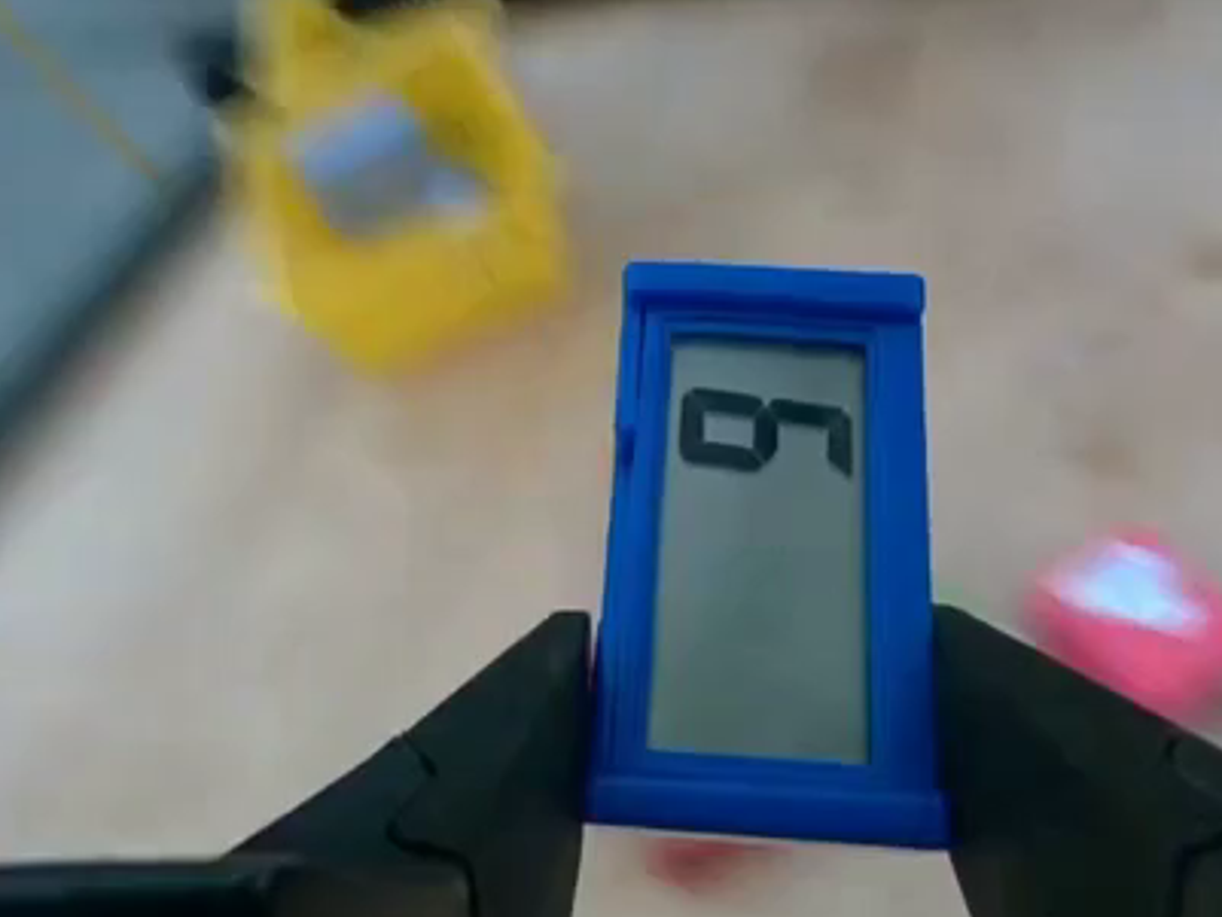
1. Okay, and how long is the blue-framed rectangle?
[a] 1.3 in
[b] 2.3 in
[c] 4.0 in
b
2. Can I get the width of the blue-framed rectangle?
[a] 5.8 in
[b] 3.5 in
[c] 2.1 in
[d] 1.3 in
d
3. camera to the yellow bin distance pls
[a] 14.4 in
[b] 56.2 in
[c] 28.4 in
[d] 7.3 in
a
